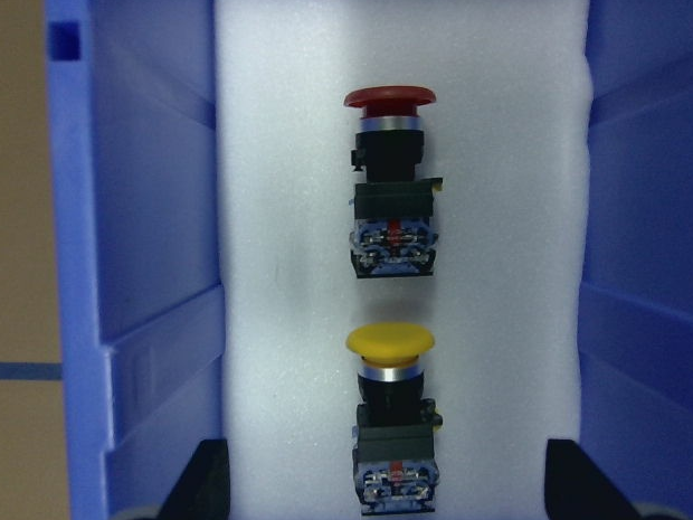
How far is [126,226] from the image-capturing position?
0.555ft

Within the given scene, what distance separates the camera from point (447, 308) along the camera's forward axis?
0.25m

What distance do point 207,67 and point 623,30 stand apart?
17.6 centimetres

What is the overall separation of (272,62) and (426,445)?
7.19 inches

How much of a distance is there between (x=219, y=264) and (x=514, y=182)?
145 mm

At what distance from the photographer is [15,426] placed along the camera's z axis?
11.15 inches

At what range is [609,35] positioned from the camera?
0.722ft

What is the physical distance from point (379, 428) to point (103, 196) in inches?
5.58

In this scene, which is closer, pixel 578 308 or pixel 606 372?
pixel 606 372

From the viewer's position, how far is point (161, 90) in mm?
191

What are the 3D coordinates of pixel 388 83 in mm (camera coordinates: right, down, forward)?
(19, -80, 236)

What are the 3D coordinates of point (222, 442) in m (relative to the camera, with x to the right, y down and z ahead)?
(-0.033, 0.049, 0.141)

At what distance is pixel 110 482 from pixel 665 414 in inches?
7.68

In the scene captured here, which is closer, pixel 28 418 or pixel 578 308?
pixel 578 308

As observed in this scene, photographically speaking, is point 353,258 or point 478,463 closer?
point 353,258

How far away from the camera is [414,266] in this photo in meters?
0.22

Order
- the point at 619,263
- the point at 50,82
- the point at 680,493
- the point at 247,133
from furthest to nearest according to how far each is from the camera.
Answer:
the point at 247,133 > the point at 619,263 > the point at 680,493 > the point at 50,82

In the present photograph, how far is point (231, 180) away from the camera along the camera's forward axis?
0.24 meters

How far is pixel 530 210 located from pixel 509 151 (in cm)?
3.0

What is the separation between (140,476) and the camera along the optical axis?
0.18m

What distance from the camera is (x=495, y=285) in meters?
0.25

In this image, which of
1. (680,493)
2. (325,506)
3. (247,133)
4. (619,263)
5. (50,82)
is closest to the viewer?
(50,82)

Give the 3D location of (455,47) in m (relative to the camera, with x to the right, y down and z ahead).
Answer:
(0.049, -0.096, 0.235)
